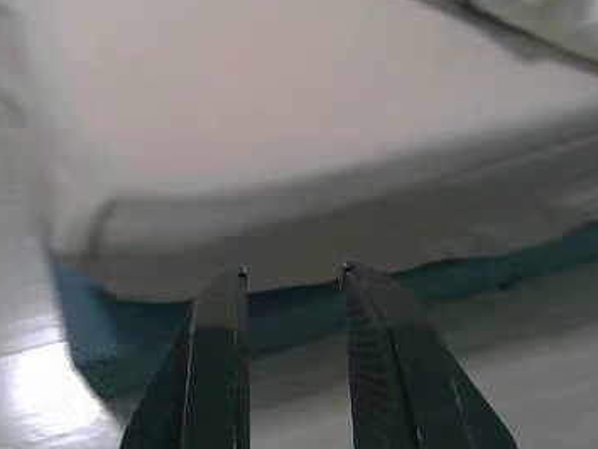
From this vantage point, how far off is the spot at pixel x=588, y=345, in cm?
The depth is 90.6 cm.
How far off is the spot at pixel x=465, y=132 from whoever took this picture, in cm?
Around 45.5 cm.
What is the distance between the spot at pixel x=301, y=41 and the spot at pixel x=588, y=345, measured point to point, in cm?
Straight line: 63.5 cm.
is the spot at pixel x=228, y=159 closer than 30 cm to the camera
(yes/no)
No.
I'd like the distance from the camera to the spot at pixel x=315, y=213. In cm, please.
The depth is 44.2 cm.
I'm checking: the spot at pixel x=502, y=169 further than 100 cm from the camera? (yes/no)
No.
